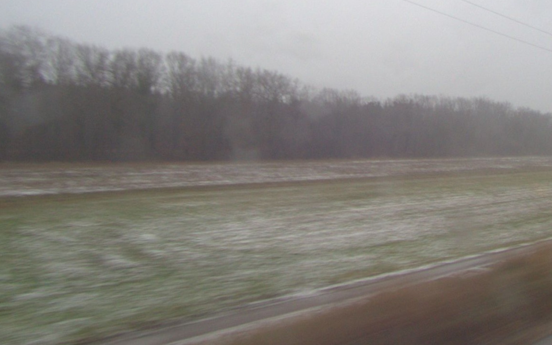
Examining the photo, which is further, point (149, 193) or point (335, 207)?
point (149, 193)

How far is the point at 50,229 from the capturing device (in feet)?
95.9

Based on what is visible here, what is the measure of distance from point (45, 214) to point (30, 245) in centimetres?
1243

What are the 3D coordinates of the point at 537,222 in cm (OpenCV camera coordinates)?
(1744, 328, 3021)

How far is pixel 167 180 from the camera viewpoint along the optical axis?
197 feet

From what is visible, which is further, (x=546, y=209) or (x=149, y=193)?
(x=149, y=193)

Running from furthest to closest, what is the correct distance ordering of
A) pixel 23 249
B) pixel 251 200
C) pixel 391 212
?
pixel 251 200
pixel 391 212
pixel 23 249

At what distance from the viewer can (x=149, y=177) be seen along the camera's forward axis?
6450 centimetres

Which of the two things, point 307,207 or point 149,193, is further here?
point 149,193

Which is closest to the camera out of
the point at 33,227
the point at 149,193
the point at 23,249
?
the point at 23,249

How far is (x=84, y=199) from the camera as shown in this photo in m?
44.4

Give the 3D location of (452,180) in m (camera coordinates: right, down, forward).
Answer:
(25.07, 1.16, 65.47)

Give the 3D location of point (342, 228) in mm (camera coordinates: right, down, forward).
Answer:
(4088, 3262, 28829)

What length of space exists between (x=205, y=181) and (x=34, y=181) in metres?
18.6

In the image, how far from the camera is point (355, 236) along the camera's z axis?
85.3 ft

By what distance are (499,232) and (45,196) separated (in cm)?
3906

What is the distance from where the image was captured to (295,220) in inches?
1267

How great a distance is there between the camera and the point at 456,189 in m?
53.2

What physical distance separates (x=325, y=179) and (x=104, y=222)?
3849cm

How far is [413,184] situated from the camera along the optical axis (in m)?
60.2

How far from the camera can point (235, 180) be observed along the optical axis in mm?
62628

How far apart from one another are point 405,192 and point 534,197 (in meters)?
12.9

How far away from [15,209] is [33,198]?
5.74m
